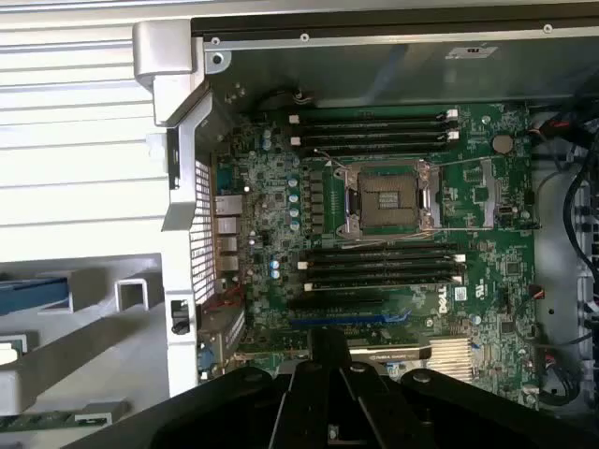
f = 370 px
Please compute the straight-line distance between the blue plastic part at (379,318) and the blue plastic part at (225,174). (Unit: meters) 0.202
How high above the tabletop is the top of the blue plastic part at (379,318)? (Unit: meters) 0.021
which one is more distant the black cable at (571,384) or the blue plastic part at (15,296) black cable
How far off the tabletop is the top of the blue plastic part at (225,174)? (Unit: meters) 0.028
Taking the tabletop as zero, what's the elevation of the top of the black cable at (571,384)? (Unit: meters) 0.015
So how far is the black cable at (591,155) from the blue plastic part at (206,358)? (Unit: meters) 0.376
